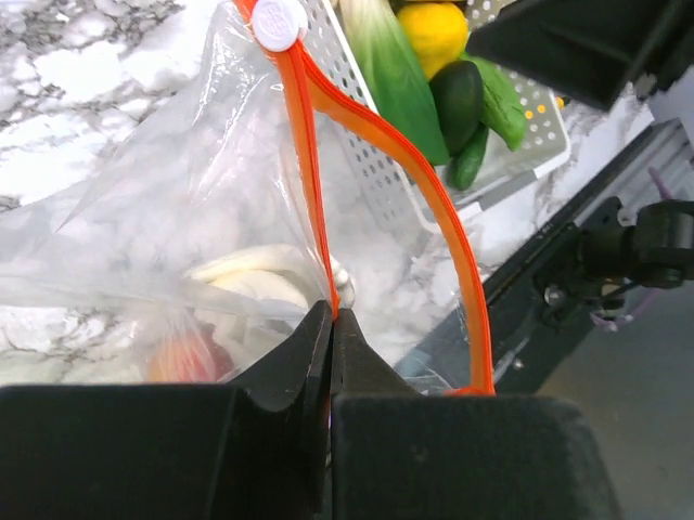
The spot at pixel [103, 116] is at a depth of 326 mm.
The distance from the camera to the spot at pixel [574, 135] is 560 mm.
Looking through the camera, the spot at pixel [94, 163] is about 321 mm away.
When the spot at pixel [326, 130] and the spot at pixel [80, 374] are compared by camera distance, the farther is the spot at pixel [326, 130].
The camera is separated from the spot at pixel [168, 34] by 349 mm.
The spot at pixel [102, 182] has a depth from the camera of 323 mm.
